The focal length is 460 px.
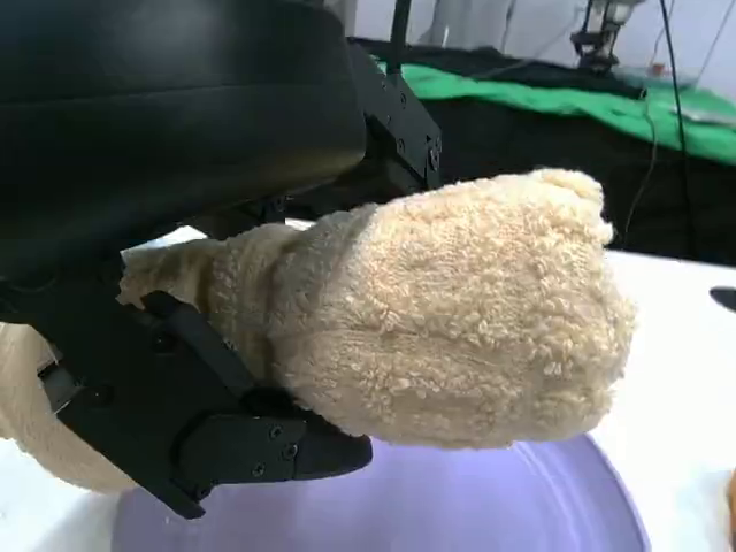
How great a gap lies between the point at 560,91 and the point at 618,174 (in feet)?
0.700

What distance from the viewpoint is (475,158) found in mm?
751

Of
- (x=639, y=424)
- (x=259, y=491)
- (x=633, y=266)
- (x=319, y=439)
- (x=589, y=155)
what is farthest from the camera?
(x=589, y=155)

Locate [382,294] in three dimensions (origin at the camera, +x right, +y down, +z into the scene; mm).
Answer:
(2, 3, 87)

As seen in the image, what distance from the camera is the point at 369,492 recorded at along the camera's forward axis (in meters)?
0.198

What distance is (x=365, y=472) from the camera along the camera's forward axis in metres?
0.206

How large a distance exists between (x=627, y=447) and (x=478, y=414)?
20.1 centimetres

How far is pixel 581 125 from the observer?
69.6 cm

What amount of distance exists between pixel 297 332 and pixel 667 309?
380 mm

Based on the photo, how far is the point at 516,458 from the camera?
0.218m

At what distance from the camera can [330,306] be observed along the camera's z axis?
89 millimetres

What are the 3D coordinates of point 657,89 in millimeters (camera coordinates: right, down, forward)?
(674, -451, 1066)

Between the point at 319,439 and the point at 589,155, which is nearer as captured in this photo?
the point at 319,439

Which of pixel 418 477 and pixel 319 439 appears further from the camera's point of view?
pixel 418 477

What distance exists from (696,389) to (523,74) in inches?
32.01

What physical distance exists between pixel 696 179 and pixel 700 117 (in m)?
0.129

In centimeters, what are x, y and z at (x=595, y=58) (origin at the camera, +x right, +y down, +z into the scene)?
(53.9, -53.8, 109.3)

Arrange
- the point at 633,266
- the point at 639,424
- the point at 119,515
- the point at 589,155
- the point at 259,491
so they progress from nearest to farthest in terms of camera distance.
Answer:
the point at 119,515 < the point at 259,491 < the point at 639,424 < the point at 633,266 < the point at 589,155

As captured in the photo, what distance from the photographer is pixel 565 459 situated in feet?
0.682

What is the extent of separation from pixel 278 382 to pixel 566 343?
0.058m

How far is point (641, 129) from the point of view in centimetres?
67.9

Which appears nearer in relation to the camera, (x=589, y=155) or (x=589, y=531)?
(x=589, y=531)

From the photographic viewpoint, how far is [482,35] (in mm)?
1706
